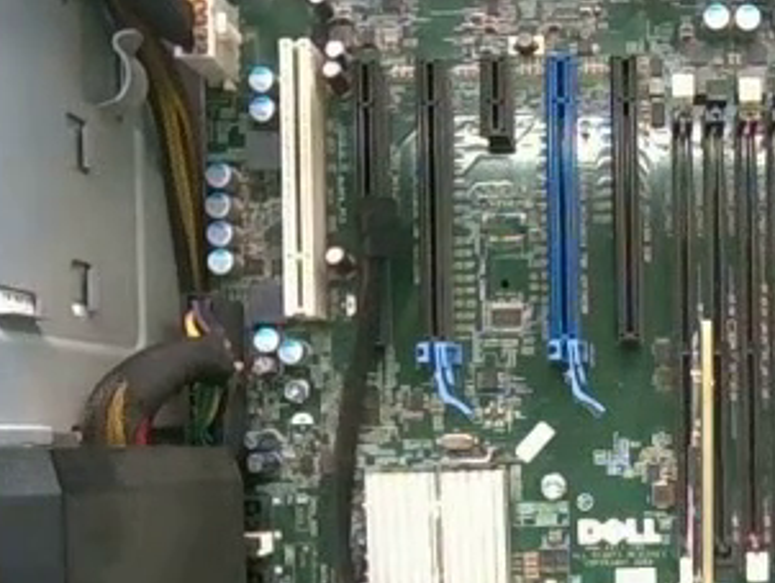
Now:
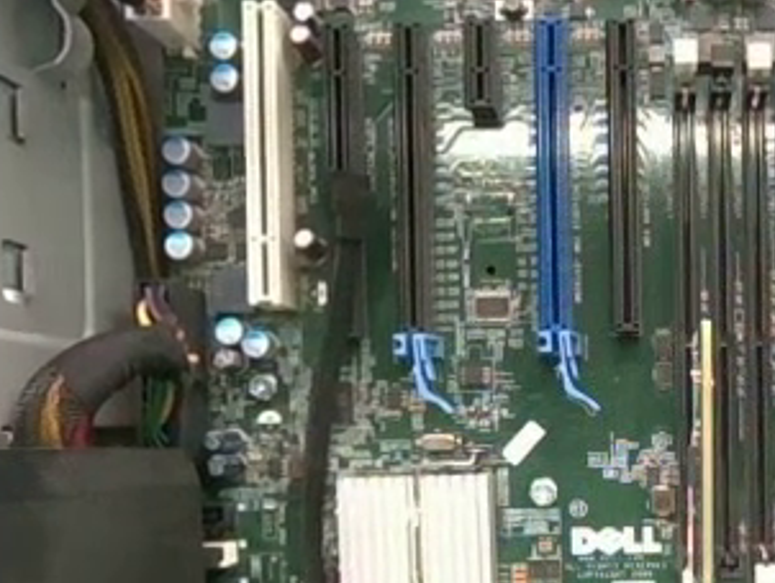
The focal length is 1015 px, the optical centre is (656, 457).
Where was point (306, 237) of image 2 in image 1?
[337, 254]
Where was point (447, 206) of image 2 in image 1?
[465, 226]
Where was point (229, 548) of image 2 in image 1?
[266, 538]
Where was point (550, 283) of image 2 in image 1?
[559, 296]
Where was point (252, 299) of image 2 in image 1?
[288, 310]
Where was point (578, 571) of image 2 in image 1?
[585, 559]
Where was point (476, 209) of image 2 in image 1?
[491, 228]
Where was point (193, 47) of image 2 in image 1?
[233, 80]
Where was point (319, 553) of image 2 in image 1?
[347, 543]
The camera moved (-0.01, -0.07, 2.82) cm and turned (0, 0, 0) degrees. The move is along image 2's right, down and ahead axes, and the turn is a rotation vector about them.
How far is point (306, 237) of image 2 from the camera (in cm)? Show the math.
Same point in image 1: (337, 254)
Lens distortion: small
Corrected for the turn = (337, 254) rotated by (0, 0, 0) degrees = (337, 254)
Disparity in x = 337 - 306 = 31 px
Pixels from centre = 337 - 656 = -319 px
Depth = (focal length × move right - pixels from centre × move ahead) / disparity = (1015 × (-0.01) - (-319) × 2.82) / 31 = (-10.15 - (-899.58)) / 31 = 889.43 / 31 = 28.7 cm
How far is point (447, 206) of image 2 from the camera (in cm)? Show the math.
Same point in image 1: (465, 226)
Lens distortion: small
Corrected for the turn = (465, 226) rotated by (0, 0, 0) degrees = (465, 226)
Disparity in y = 226 - 206 = 20 px
Pixels from centre = 226 - 457 = -231 px
Depth = (focal length × move down - pixels from centre × move ahead) / disparity = (1015 × (-0.07) - (-231) × 2.82) / 20 = (-71.05 - (-651.42)) / 20 = 580.37 / 20 = 29.0 cm
